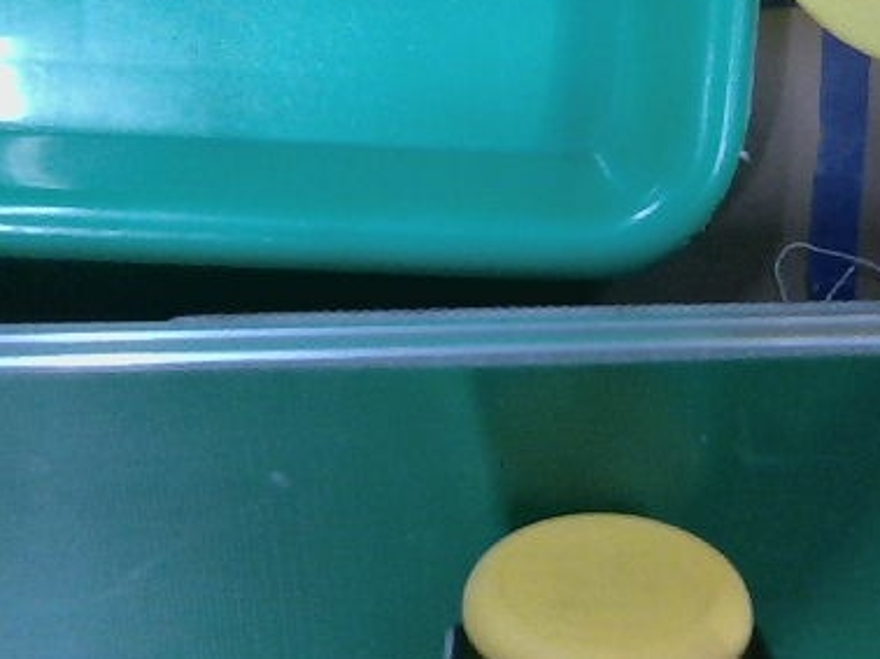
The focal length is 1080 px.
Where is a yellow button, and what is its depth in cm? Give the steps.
Pixel: (599, 608)
Edge pixels: (464, 612), (750, 612)
Size in pixels = 750 − 464 = 286 px
True size ≈ 3.8 cm
Distance = focal length × true size ÷ size in pixels = 1080 × 3.8 ÷ 286 = 14.3 cm
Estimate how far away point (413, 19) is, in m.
0.213
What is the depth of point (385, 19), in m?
0.212
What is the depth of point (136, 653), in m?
0.165
